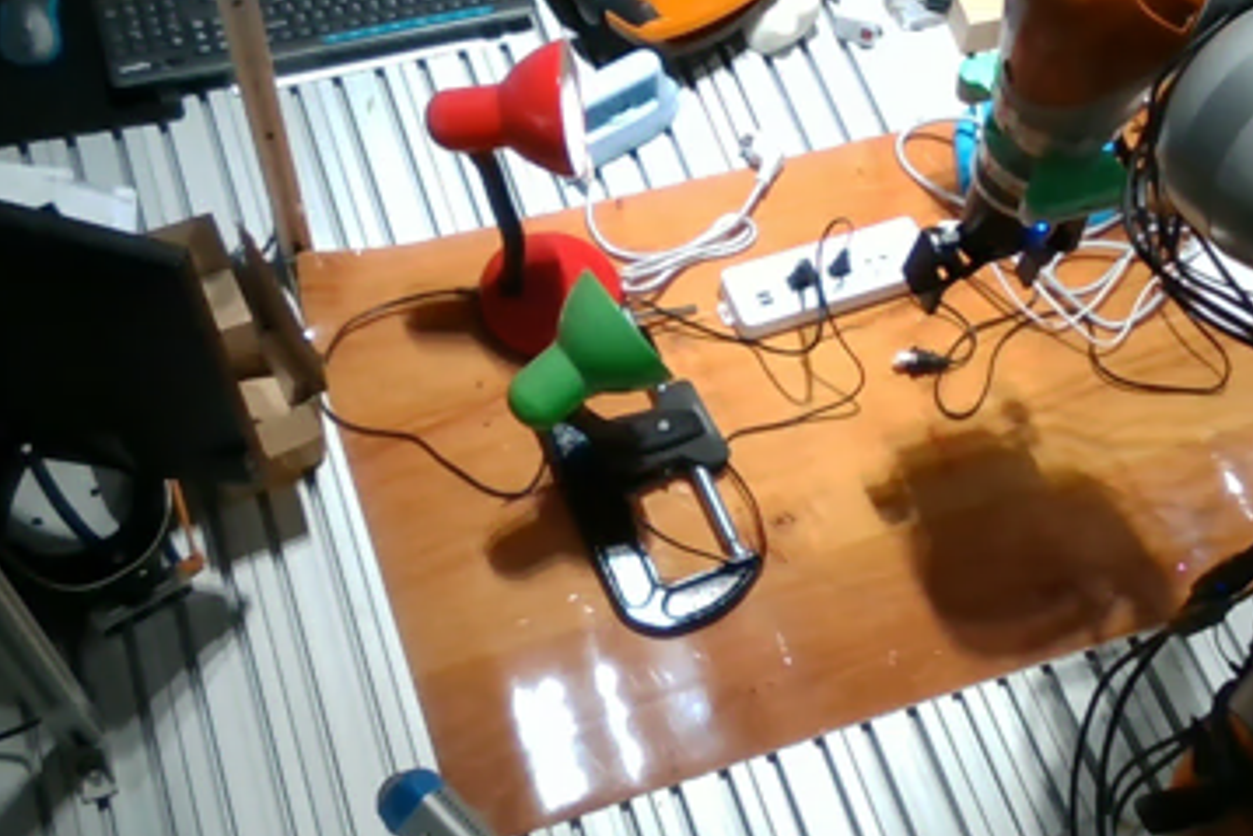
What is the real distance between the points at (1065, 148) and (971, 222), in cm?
13.9
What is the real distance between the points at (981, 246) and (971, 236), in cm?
2.0
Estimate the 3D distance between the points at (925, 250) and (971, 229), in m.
0.04
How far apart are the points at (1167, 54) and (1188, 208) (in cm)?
14.8
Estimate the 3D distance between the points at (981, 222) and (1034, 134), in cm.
12.8
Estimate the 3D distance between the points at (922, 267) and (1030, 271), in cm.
12.6
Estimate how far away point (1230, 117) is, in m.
0.85
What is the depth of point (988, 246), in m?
1.24
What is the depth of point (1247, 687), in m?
0.94
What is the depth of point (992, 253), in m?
1.24
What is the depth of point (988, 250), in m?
1.24
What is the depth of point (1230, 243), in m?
0.87
